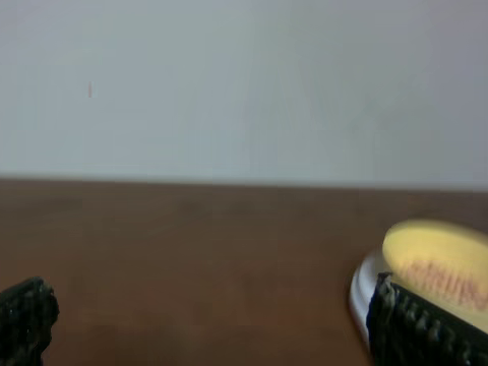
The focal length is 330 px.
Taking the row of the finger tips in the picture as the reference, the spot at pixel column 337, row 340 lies below it.
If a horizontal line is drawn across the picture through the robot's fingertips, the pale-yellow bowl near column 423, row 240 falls above it.
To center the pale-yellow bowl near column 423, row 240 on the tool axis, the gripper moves 223 millimetres right and 137 millimetres down.
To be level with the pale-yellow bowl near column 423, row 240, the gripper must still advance 218 millimetres.
